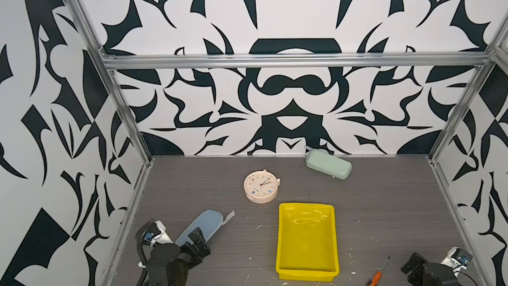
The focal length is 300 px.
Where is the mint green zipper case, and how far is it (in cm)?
(339, 168), 117.4 cm
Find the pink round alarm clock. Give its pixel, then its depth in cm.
(261, 186), 110.2 cm
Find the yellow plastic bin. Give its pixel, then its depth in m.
(307, 244), 0.994 m
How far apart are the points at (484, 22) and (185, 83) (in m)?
0.94
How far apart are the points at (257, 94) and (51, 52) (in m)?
0.58
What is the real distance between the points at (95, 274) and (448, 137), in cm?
133.2
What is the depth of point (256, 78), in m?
1.02
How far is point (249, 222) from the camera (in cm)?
104.0
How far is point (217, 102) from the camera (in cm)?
109.7
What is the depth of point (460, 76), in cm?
102.0
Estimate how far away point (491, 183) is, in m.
0.95
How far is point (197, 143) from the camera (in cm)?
122.9
